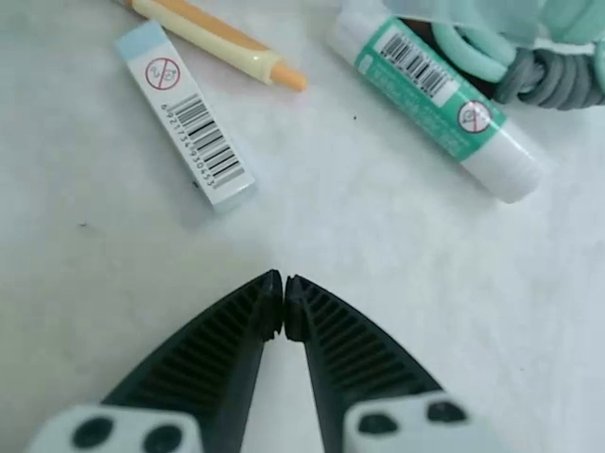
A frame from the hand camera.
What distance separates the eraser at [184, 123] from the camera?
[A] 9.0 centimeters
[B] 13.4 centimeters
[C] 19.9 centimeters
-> [B] 13.4 centimeters
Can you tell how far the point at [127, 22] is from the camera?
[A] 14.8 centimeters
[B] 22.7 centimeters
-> [A] 14.8 centimeters
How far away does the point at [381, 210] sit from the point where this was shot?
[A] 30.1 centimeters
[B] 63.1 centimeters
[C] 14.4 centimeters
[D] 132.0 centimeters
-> [C] 14.4 centimeters
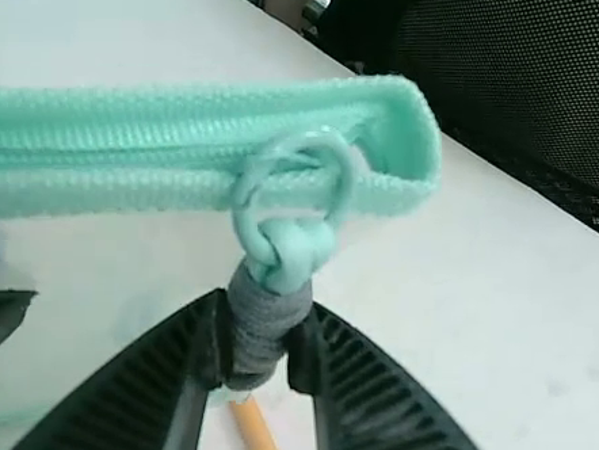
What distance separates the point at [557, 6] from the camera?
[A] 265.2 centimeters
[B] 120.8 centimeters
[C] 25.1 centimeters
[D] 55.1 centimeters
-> [D] 55.1 centimeters
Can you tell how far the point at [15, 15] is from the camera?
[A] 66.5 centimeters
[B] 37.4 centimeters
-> [B] 37.4 centimeters
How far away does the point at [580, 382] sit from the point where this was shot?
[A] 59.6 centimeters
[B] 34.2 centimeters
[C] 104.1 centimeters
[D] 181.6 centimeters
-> [B] 34.2 centimeters
